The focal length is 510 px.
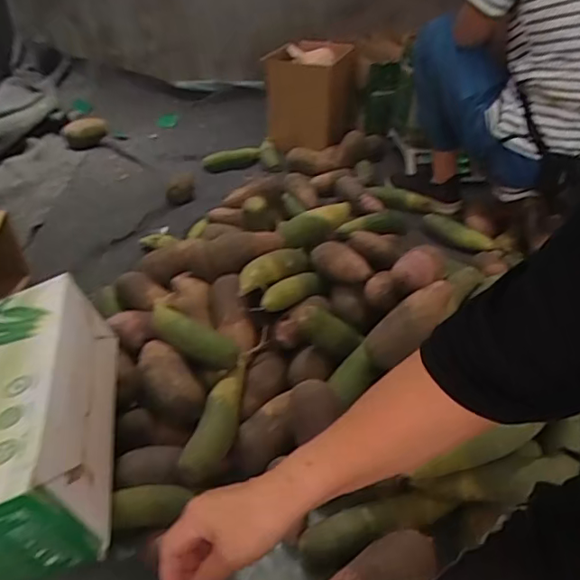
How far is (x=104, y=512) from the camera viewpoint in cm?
54.3

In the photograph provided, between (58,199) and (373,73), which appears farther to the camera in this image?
(373,73)

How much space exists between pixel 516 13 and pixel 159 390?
1033mm

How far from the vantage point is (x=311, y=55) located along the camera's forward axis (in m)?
1.683

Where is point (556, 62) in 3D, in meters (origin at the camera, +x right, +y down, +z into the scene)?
(0.533, -0.454, 1.018)

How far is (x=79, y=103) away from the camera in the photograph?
7.275 feet

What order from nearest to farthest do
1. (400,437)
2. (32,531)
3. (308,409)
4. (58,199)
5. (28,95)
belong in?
(400,437)
(32,531)
(308,409)
(58,199)
(28,95)

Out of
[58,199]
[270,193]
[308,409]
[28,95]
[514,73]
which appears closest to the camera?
[308,409]

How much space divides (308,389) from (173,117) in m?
1.493

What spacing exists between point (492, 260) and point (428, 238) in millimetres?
163

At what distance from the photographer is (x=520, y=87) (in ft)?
3.530

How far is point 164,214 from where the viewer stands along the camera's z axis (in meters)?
1.367

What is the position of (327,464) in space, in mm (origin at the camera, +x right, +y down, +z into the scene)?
(29, 132, 385)

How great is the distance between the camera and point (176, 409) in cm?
75.2

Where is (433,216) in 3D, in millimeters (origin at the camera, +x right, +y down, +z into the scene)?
(386, -197, 1374)

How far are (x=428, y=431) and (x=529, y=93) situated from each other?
0.934 meters

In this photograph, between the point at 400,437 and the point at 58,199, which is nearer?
the point at 400,437

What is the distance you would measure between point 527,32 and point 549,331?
0.993 metres

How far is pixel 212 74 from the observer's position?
2.288 metres

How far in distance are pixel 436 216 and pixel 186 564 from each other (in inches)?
45.03

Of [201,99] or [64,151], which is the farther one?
[201,99]

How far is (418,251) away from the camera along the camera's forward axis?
33.03 inches

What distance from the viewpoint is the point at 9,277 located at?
113.0 cm
